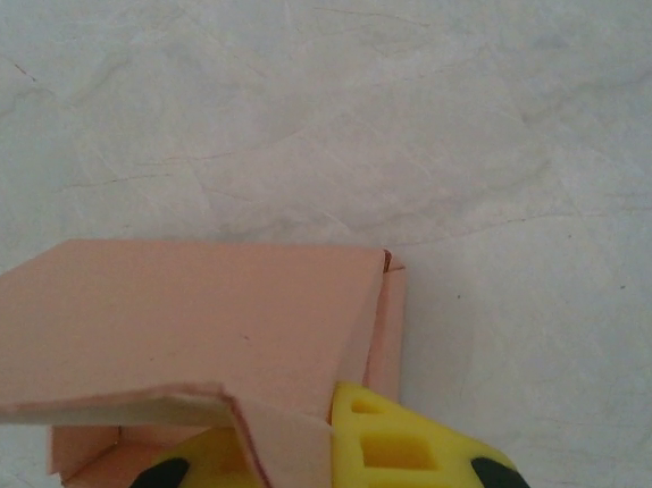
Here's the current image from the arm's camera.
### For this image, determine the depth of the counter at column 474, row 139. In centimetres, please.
~20.1 centimetres

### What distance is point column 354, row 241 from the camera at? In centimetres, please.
~21.2 centimetres

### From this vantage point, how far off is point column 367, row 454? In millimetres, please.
~72 millimetres

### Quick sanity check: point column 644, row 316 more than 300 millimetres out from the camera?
no

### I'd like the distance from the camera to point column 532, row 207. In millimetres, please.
~196 millimetres

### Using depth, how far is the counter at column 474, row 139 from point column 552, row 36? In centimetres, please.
~5.5 centimetres

